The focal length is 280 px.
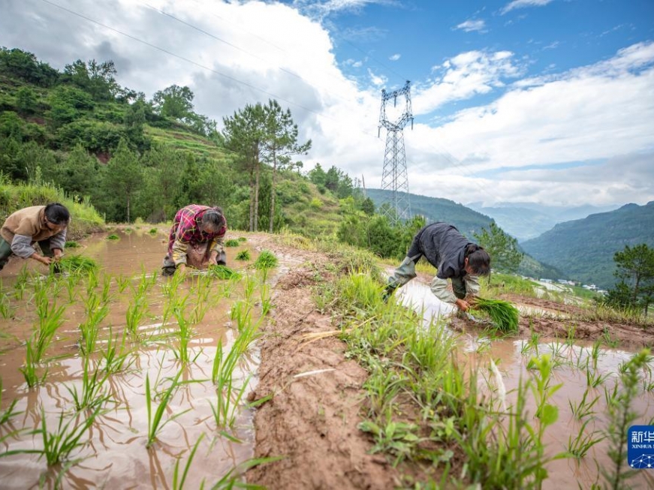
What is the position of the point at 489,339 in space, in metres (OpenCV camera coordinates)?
(1.76, 1.02, 3.10)

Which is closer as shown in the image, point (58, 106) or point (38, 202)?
point (38, 202)

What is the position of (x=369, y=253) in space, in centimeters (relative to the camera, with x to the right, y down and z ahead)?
(102, 20, 697)

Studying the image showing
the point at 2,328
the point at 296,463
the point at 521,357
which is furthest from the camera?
the point at 521,357

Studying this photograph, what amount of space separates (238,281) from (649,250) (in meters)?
21.7

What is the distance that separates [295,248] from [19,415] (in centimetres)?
782

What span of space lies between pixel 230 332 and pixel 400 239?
1288 cm

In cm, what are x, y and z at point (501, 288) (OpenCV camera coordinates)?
(468, 117, 771)

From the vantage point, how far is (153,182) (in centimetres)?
2234

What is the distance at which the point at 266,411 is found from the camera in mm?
1542

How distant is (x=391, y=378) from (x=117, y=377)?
5.46 feet

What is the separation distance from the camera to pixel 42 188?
7.01 meters

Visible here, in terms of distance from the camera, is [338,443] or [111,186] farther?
[111,186]

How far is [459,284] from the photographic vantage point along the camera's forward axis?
4.11 m

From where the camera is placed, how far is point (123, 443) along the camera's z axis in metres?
1.26

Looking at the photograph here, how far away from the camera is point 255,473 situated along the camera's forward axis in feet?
3.93

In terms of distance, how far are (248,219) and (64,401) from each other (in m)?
22.4

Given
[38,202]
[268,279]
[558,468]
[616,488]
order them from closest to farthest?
1. [616,488]
2. [558,468]
3. [268,279]
4. [38,202]

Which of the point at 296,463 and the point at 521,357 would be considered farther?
the point at 521,357

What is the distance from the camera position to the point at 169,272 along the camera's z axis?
4.39 meters

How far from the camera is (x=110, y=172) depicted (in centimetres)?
2079

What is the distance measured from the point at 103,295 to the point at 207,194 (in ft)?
63.6

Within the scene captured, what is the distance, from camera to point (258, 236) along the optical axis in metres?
13.1
